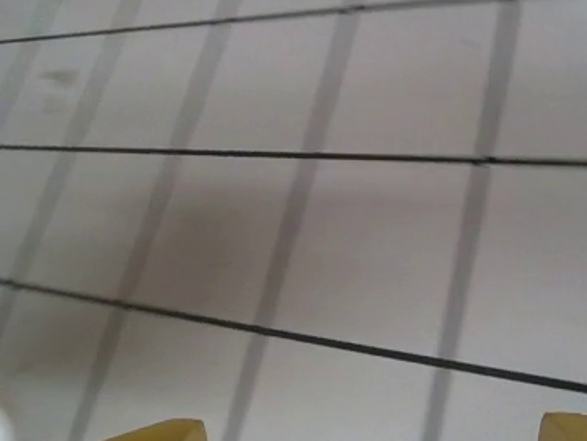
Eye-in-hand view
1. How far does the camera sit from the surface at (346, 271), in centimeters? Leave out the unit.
32.3
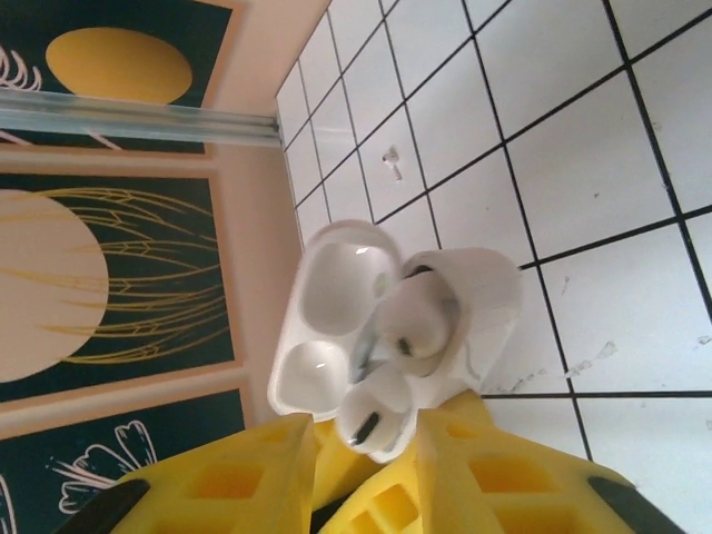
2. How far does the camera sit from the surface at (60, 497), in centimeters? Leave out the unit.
53.9
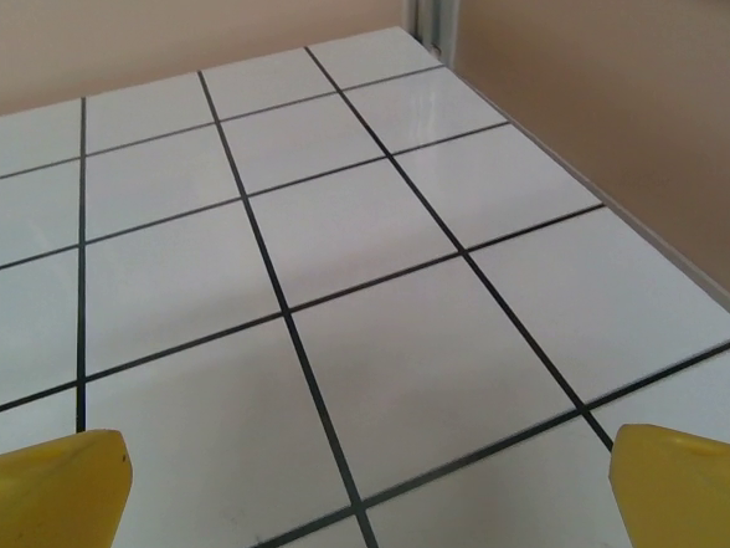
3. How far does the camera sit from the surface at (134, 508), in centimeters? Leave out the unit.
18.5
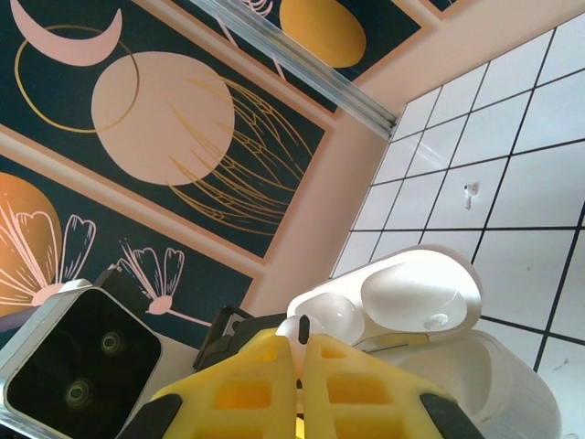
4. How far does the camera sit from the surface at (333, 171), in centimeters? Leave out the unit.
78.3
